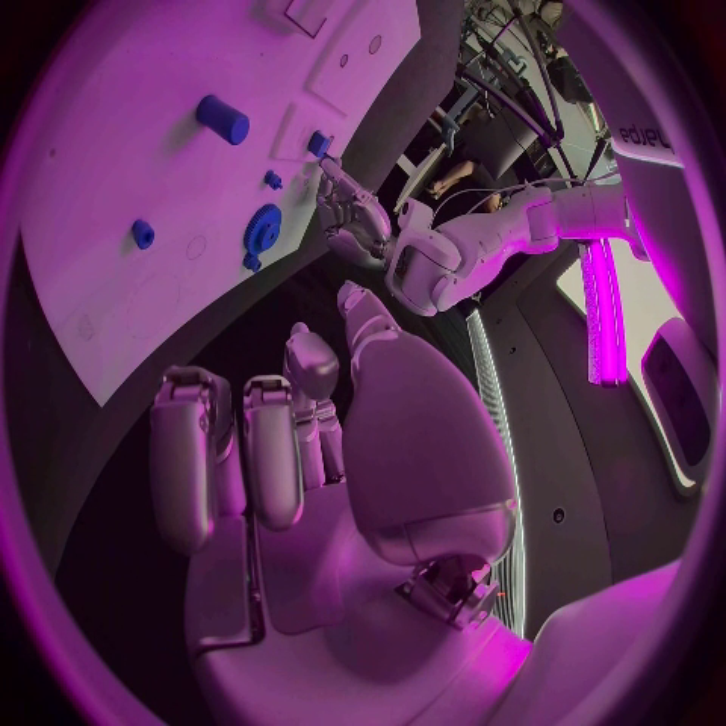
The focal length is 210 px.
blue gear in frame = yes
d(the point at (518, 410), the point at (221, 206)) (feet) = 6
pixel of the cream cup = no cream cup visible
